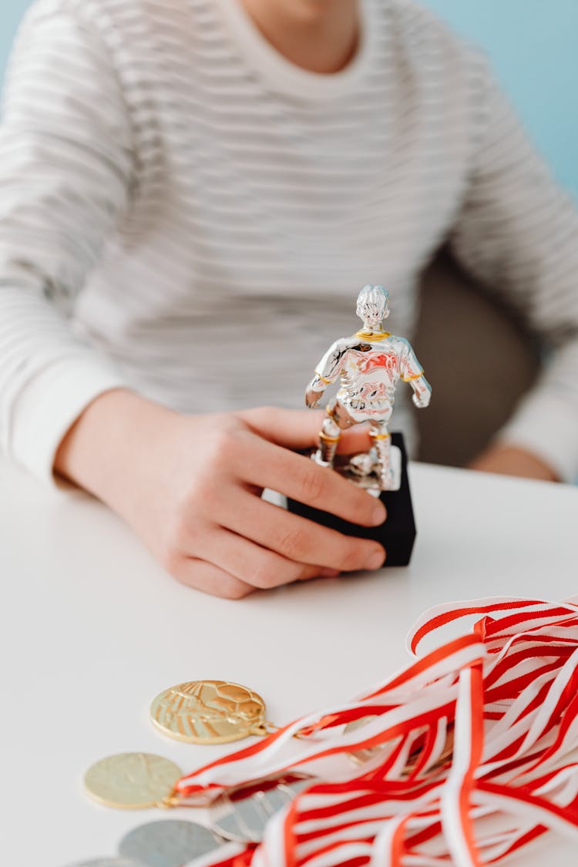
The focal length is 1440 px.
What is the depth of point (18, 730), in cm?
62.5
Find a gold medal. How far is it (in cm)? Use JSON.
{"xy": [209, 712], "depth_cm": 63.5}
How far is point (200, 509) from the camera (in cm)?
74.1
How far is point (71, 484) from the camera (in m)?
0.848
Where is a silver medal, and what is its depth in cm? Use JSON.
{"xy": [253, 807], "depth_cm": 58.0}
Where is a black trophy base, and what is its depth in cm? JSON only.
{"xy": [384, 532], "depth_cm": 74.7}
